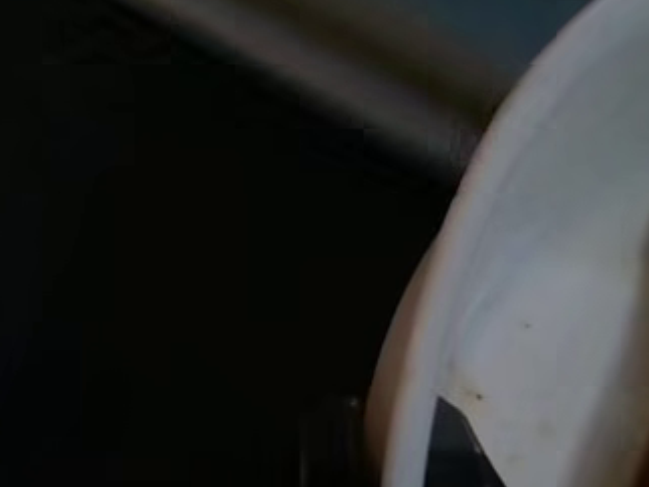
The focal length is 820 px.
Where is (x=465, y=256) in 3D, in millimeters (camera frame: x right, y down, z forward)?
(13, 1, 76)

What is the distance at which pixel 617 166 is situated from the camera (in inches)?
4.89

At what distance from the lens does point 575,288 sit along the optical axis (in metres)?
0.128

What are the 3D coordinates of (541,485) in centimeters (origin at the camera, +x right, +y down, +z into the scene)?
(3.4, 3.8, 12.5)

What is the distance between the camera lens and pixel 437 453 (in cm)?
7.9

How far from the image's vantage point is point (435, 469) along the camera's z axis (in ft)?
0.253

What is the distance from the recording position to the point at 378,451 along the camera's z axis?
0.249 ft

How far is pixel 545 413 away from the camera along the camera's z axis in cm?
12.6

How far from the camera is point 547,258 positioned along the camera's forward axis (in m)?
0.125

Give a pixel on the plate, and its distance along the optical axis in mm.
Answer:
[581,292], 128 mm

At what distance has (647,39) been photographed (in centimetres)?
10.2
